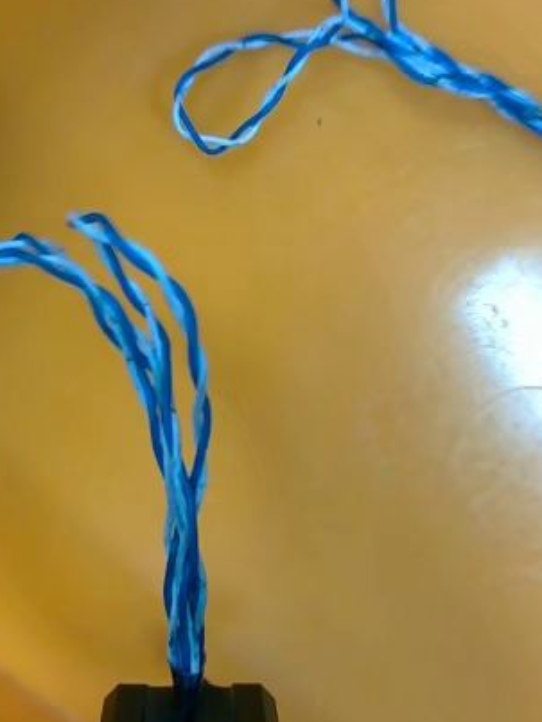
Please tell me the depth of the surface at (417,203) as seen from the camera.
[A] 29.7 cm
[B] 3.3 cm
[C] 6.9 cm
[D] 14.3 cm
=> D
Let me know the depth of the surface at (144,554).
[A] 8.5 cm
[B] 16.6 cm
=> B
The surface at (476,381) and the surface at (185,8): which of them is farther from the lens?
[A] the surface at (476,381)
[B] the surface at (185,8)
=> A
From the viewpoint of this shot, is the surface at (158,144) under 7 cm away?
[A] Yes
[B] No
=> B
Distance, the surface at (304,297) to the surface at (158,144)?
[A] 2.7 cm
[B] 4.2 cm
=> B
